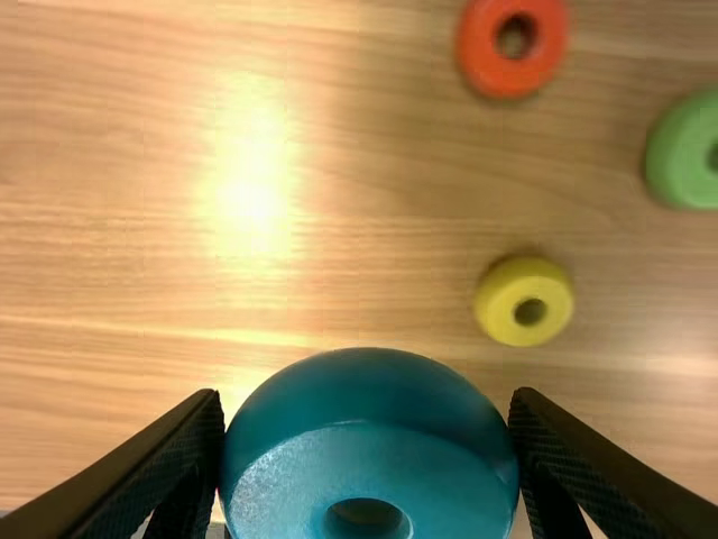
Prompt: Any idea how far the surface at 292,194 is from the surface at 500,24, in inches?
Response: ~4.5 in

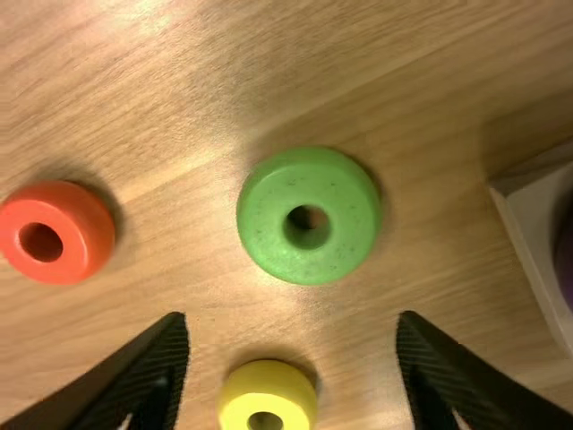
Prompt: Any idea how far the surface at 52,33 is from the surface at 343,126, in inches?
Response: ~4.3 in

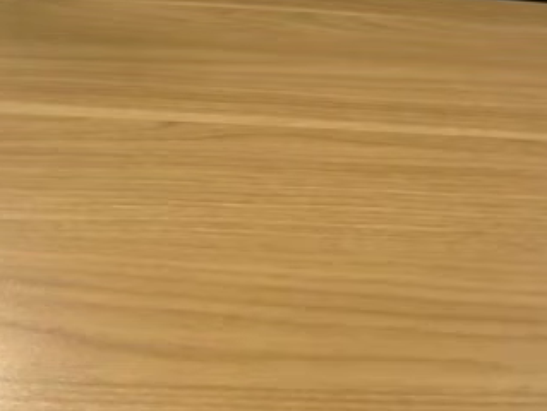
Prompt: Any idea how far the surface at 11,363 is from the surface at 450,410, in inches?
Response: ~6.9 in

